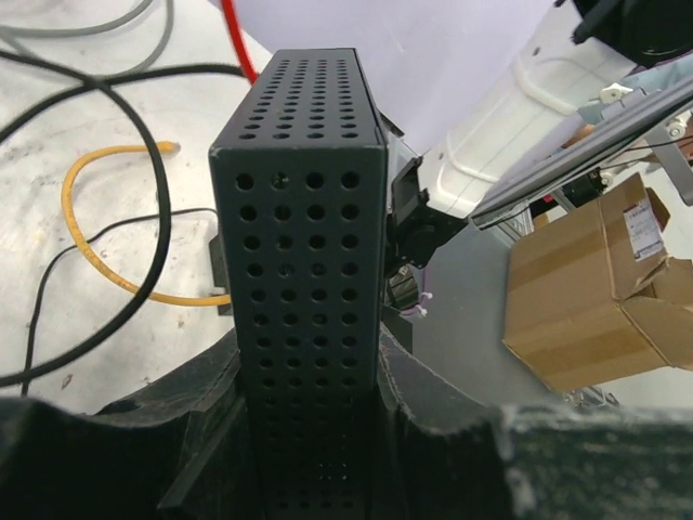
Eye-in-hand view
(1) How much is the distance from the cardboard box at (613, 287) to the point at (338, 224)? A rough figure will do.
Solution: 67 cm
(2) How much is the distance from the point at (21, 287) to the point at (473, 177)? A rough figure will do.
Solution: 37 cm
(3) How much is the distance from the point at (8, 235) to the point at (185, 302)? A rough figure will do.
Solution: 14 cm
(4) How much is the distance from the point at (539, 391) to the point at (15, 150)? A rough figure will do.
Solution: 75 cm
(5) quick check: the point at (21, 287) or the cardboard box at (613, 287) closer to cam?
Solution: That's the point at (21, 287).
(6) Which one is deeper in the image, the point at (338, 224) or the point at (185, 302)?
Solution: The point at (185, 302) is more distant.
